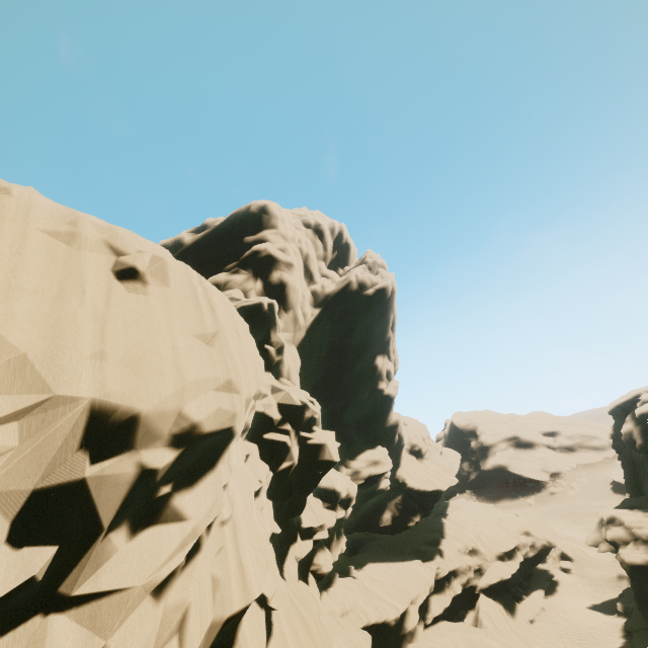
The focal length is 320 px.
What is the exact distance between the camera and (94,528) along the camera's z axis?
5.05 meters

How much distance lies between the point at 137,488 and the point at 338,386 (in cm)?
2869

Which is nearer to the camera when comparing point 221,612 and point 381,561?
point 221,612

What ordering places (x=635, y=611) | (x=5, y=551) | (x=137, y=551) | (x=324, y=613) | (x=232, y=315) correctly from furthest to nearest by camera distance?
1. (x=635, y=611)
2. (x=324, y=613)
3. (x=232, y=315)
4. (x=137, y=551)
5. (x=5, y=551)

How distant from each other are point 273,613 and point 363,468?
22418 mm

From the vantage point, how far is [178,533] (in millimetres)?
6098

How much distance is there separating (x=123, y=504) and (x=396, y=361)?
40.5 m

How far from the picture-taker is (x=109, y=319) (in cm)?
663

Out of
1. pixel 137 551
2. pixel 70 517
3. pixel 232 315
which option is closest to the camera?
pixel 70 517

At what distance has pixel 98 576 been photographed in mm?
5055

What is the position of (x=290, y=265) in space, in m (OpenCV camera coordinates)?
(-2.84, -4.88, 27.17)

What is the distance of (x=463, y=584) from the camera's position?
33.4 m

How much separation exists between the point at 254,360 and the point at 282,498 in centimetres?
972

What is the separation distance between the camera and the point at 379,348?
3916 cm

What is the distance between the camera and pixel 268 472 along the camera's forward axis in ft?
46.4

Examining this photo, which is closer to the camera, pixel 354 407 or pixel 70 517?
pixel 70 517

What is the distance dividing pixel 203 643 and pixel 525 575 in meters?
49.9

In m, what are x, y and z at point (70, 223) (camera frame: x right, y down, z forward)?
(-6.86, -2.73, 8.77)

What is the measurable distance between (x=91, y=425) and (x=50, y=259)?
4.69 metres

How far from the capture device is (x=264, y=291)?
24781 mm

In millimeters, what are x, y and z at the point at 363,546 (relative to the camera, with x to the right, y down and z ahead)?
(5022, 27909, 40688)

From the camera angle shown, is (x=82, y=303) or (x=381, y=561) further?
(x=381, y=561)

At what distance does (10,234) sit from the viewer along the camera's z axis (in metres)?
7.22
